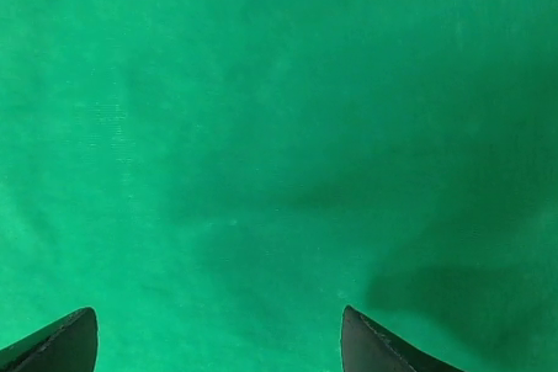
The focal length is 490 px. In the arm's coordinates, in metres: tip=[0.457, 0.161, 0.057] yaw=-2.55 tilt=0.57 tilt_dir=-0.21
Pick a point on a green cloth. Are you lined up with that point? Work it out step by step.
Green cloth: pixel (212, 157)
Going straight down, the gripper lands at: (263, 266)
Error right in the image: about -0.019 m
Error up in the image: about 0.039 m
Image right, in the arm's axes = (cos(yaw), sin(yaw)) = (cos(-2.55), sin(-2.55)) = (-0.830, -0.558)
Image up, in the arm's axes = (-sin(yaw), cos(yaw)) = (0.558, -0.830)
Move = error right * image right + error up * image up = -0.019 * (-0.830, -0.558) + 0.039 * (0.558, -0.830) = (0.038, -0.022) m
Goal = tip + move = (0.457, 0.161) + (0.038, -0.022) = (0.495, 0.139) m
Length of the move = sqrt(0.038^2 + (-0.022)^2) = 0.044 m
Lined up (within 0.02 m)? 0.044 >= 0.02, so no
